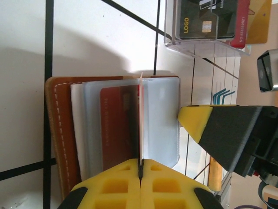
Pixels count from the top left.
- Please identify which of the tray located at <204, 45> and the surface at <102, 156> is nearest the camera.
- the surface at <102, 156>
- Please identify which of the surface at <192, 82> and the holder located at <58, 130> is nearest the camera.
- the holder located at <58, 130>
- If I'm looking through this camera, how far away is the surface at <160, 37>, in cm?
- approx. 16.8 cm
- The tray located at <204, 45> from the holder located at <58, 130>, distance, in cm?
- approx. 16.6 cm
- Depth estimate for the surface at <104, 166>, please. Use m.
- approx. 0.102 m
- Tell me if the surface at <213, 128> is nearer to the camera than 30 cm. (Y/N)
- Y
